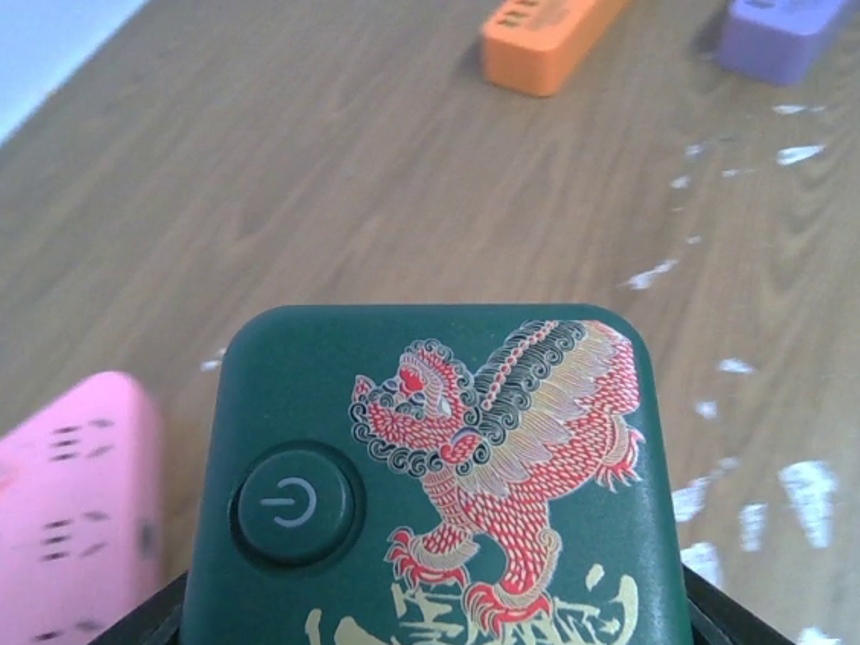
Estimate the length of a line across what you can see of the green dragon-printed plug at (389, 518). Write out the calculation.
Real span ≈ 5.4 cm
Edge pixels: (200, 518), (673, 518)
Span in pixels = 673 - 200 = 473 px
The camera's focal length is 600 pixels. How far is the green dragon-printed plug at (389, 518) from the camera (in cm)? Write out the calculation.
Distance from the camera = focal length · real span / span in pixels = 600 · 5.4 / 473 = 6.8 cm
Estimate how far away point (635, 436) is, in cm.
7.0
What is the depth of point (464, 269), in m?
0.31
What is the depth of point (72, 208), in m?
0.37
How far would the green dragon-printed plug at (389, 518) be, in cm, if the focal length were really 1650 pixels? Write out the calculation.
Distance from the camera = focal length · real span / span in pixels = 1650 · 5.4 / 473 = 18.8 cm
